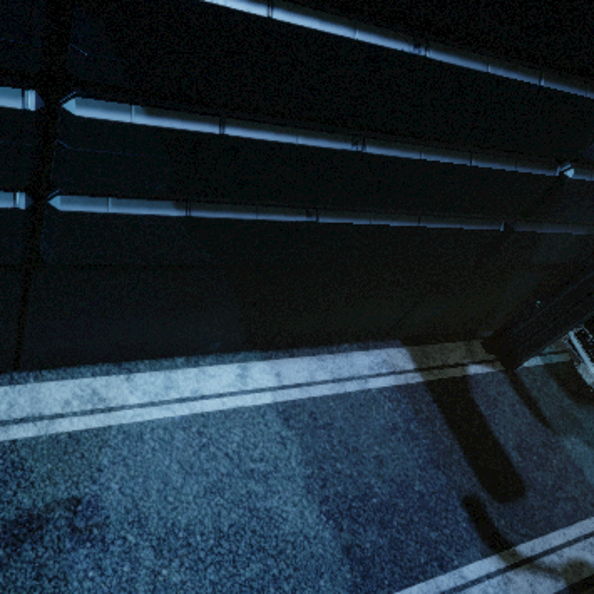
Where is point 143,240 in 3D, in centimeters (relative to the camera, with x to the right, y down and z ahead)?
(-148, -53, 497)

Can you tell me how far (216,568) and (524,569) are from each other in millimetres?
4720

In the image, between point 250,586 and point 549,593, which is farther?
point 549,593

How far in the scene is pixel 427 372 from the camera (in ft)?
32.3

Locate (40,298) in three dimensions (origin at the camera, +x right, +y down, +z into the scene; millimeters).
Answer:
(-2718, 22, 5366)

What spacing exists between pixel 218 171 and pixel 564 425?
29.2 ft

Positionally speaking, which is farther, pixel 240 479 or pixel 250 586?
pixel 240 479

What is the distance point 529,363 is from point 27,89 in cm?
1055

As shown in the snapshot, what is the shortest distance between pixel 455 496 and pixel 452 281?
3275 mm

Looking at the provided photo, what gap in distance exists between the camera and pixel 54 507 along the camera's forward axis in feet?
18.2

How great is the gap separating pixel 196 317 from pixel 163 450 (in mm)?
1758

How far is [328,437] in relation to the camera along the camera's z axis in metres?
7.92

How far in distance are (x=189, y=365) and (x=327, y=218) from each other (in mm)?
3116

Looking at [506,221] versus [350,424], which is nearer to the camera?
[506,221]

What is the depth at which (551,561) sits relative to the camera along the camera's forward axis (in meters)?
8.40

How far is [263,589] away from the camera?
20.0 feet

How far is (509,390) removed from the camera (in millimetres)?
10555

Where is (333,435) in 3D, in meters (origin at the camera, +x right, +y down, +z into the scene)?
(0.50, 2.07, 7.99)

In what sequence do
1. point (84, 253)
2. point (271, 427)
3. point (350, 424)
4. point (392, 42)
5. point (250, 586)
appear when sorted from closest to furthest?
point (392, 42)
point (84, 253)
point (250, 586)
point (271, 427)
point (350, 424)

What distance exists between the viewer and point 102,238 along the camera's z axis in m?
4.74

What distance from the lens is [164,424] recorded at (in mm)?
6817

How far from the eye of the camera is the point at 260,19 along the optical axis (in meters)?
3.71

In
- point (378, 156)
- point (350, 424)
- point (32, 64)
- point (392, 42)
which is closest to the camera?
point (32, 64)
